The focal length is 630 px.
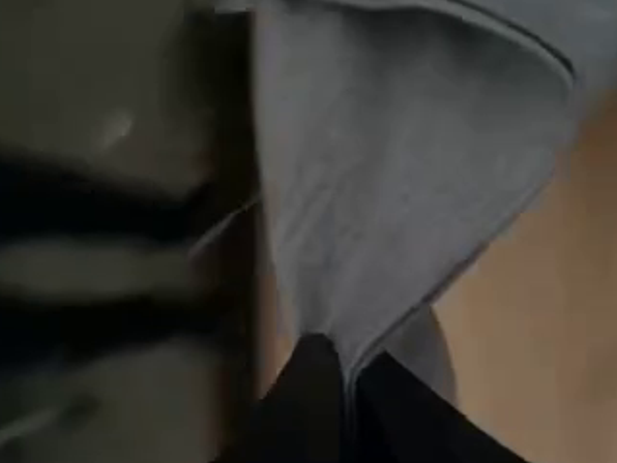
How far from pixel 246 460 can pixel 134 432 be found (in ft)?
5.13

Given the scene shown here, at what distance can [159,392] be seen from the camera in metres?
1.47

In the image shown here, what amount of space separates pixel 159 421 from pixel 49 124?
868 mm

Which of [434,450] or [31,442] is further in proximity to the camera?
[31,442]

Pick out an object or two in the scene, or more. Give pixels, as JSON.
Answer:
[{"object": "grey garment", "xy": [333, 279]}]

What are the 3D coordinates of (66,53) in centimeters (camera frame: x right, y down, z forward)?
(-65.9, -48.3, 169.0)

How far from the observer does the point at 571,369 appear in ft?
0.85

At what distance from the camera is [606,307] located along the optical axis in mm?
255

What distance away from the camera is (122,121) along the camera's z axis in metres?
1.55

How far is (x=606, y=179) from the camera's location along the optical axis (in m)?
0.26

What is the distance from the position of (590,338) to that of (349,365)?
198 mm

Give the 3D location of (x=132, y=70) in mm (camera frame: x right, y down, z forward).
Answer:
(-437, -396, 1547)

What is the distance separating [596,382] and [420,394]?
0.20 metres

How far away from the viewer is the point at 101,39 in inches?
63.71

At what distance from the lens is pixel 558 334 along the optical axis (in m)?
0.26

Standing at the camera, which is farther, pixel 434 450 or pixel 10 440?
pixel 10 440

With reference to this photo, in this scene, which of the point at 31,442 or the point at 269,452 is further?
the point at 31,442

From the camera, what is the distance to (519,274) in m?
0.27
